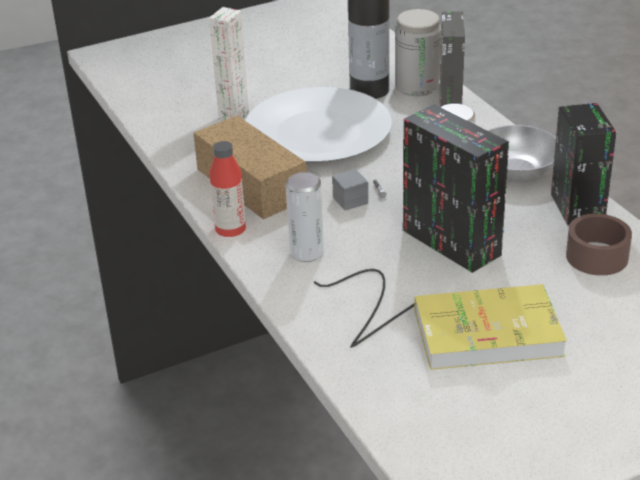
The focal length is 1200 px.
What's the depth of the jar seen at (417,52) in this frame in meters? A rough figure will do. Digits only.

2.2

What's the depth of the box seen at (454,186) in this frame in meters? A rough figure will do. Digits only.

1.8

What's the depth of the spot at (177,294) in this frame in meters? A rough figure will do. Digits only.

2.9

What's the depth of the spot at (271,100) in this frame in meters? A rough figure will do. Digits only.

2.2

